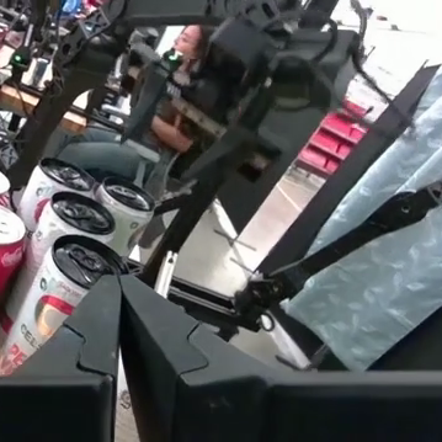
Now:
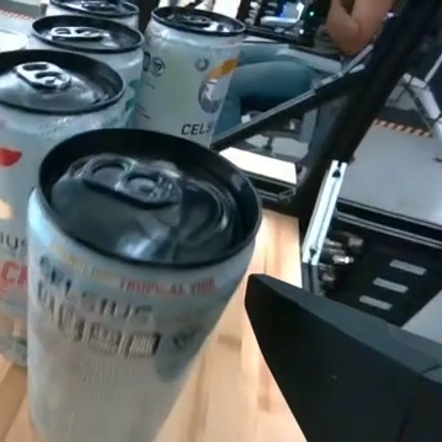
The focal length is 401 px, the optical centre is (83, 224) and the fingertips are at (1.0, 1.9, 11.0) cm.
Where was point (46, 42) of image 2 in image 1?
[62, 218]
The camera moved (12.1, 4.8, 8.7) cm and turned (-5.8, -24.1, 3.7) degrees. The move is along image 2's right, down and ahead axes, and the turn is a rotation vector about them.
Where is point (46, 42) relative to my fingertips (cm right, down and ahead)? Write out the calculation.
In image 1: (62, 218)
Lens distortion: small
Without the rotation = (62, 218) rotated by (5.8, 24.1, -3.7) degrees = (236, 170)
Shift in x = 236 − 46 = 190 px
Pixels from centre = 236 − 83 = 153 px
Depth = (focal length × move right − pixels from centre × move ahead) / shift = (401 × 12.1 − 153 × 8.7) / 190 = (4852.1 − 1331.1) / 190 = 3521 / 190 = 18.5 cm
Right of the camera = (x − centre x) × depth / focal length = (46 − 83) × 18.5 / 401 = -1.7 cm
Down from the camera = (y − centre y) × depth / focal length = (42 − 224) × 18.5 / 401 = -8.4 cm
Offset = (right, down, depth) − fingertips = (-1.7, -8.4, 18.5) − (1.0, 1.9, 11.0) = (-2.7, -10.3, 7.5) cm
Between the fingers? no
